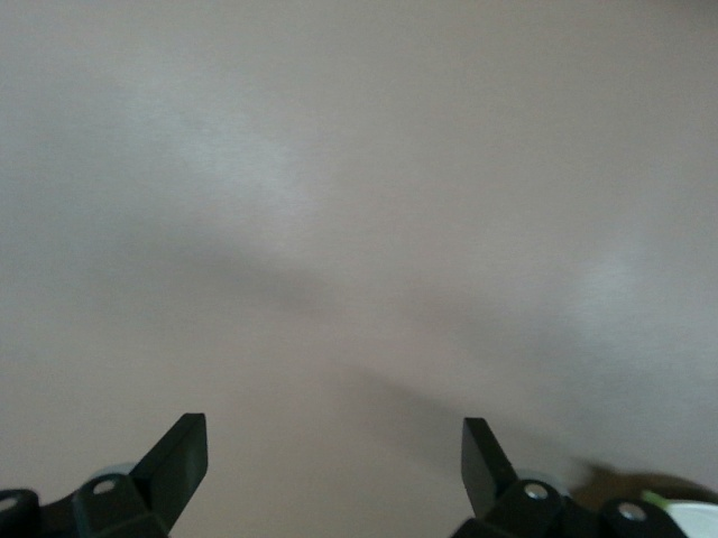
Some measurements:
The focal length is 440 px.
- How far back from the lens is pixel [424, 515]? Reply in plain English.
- It's roughly 0.311 metres from the lens.
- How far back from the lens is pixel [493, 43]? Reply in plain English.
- It's roughly 0.281 metres from the lens.
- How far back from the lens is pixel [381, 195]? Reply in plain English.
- It's roughly 0.294 metres from the lens.
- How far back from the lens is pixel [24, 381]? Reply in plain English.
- It's roughly 0.319 metres from the lens.
